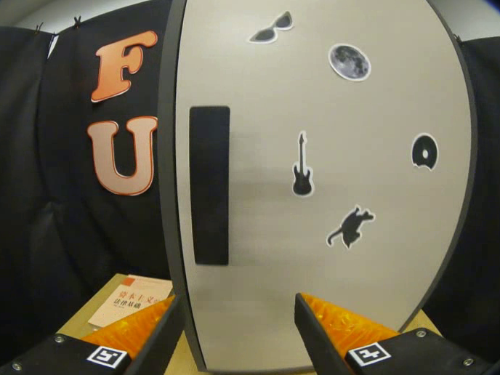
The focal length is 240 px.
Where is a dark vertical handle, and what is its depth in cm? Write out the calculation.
Position in the image: (204, 216)
Edge pixels: (190, 185), (228, 185)
Size in the image = 228 - 190 = 38 px
Actual size ≈ 2.8 cm
Distance from the camera = focal length · actual size / size in the image = 240 · 2.8 / 38 = 17.7 cm
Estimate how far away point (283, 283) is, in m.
0.194
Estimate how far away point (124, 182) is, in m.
0.720
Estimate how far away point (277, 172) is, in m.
0.166
